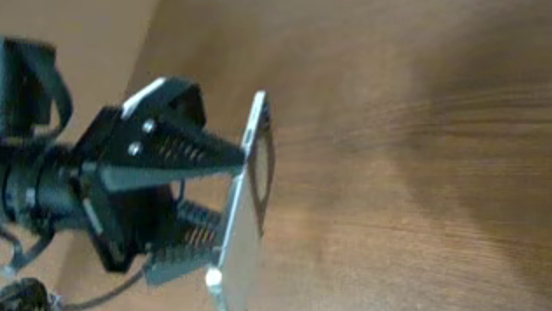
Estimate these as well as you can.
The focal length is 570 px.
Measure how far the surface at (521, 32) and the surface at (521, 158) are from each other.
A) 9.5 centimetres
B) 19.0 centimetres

A

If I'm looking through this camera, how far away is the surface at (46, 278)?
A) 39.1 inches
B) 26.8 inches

A

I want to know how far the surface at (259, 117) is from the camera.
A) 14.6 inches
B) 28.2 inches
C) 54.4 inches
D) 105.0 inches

A

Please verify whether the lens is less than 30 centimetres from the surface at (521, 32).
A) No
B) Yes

A

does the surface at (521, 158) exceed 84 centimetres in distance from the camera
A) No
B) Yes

A

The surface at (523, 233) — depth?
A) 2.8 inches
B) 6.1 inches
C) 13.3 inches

C

